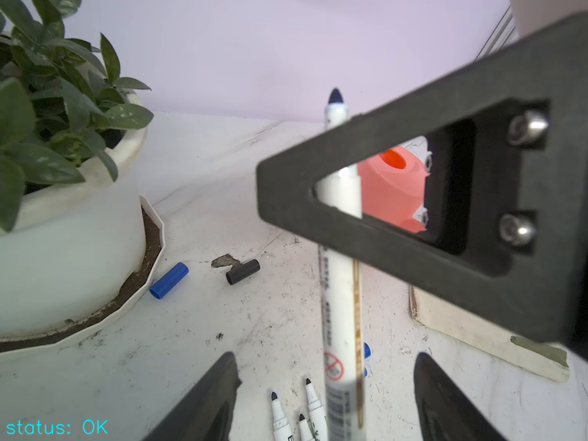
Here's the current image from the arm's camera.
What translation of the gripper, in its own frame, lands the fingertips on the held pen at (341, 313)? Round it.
Looks like 0cm to the right, 3cm up and 1cm back.
